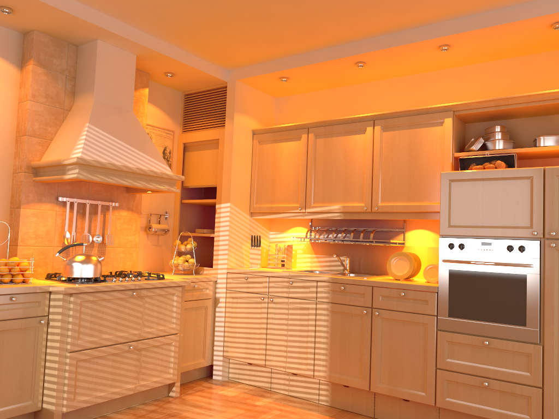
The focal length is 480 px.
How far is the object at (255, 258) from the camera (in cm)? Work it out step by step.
Edge pixels: (255, 246), (254, 268)
Real span ~ 18.8 cm
Span in pixels = sqrt((255 - 254)**2 + (268 - 246)**2) = 22 px
Distance from the camera = focal length * real span / span in pixels = 480 * 18.8 / 22 = 410.2 cm
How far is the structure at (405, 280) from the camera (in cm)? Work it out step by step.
Edge pixels: (392, 280), (414, 280)
Real span ~ 15.9 cm
Span in pixels = 414 - 392 = 22 px
Distance from the camera = focal length * real span / span in pixels = 480 * 15.9 / 22 = 346.9 cm
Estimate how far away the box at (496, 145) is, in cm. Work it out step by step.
Edge pixels: (481, 145), (514, 143)
Real span ~ 23.4 cm
Span in pixels = sqrt((514 - 481)**2 + (145 - 143)**2) = 33 px
Distance from the camera = focal length * real span / span in pixels = 480 * 23.4 / 33 = 340.4 cm
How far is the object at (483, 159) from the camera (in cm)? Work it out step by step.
Edge pixels: (459, 163), (516, 160)
Real span ~ 37.9 cm
Span in pixels = sqrt((516 - 459)**2 + (163 - 160)**2) = 57 px
Distance from the camera = focal length * real span / span in pixels = 480 * 37.9 / 57 = 319.2 cm
